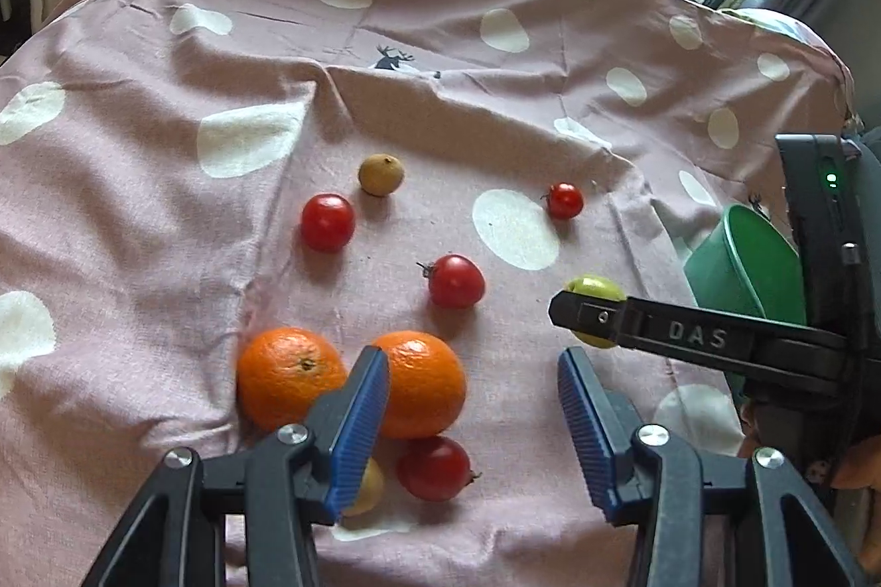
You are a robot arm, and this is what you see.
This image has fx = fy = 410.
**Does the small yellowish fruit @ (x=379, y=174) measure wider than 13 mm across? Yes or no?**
yes

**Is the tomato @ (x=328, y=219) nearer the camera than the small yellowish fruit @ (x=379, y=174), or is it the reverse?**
tomato

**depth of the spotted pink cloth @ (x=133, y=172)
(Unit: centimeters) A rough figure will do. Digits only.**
16

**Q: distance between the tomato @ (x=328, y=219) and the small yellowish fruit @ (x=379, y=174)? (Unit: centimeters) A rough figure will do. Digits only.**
5

